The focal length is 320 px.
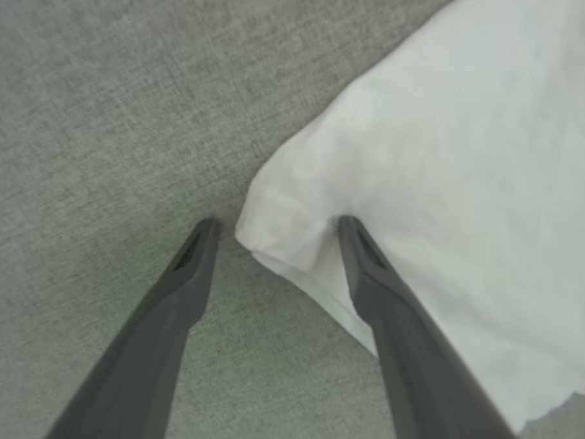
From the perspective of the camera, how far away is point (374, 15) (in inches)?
2.89

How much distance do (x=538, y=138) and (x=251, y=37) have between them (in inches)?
3.16

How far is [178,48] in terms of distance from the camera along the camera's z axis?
7.3cm

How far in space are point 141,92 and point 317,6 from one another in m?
0.05

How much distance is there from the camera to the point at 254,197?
8.9 cm

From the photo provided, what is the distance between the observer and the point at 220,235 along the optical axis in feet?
0.30

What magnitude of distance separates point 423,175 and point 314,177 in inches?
1.20

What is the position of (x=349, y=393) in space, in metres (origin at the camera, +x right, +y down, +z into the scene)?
(0.021, 0.065, 0.122)

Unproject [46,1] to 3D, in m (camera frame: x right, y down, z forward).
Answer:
(-0.059, -0.053, 0.067)

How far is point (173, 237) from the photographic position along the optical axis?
92 mm

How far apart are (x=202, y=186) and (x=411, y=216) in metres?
0.06

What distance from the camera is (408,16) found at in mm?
74

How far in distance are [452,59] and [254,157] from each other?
5.5 cm

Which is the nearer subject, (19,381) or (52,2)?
(52,2)

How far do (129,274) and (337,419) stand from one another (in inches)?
3.82

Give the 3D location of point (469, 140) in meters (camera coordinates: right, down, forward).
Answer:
(0.047, -0.021, 0.087)

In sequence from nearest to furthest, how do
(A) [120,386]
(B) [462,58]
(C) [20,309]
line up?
(A) [120,386] < (B) [462,58] < (C) [20,309]

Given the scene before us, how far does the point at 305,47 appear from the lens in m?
0.07

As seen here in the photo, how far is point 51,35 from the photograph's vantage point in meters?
0.07

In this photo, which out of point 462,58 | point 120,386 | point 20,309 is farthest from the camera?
point 20,309

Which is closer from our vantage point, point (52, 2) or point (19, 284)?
point (52, 2)

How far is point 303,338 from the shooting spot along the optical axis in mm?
111

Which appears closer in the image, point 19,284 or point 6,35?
point 6,35
